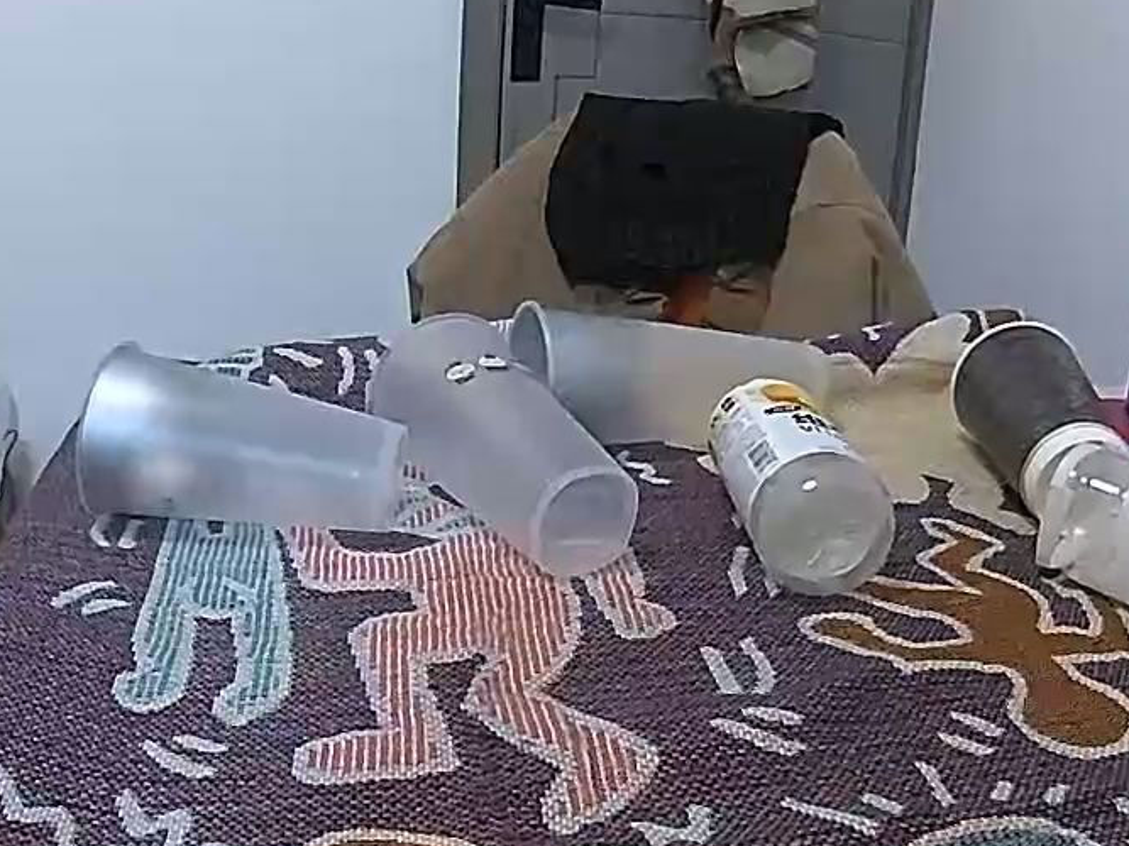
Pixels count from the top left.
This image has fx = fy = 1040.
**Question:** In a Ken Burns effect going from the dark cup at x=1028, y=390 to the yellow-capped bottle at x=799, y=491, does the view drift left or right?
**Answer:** Left

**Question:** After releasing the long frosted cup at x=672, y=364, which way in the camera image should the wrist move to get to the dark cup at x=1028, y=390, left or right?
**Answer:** Right

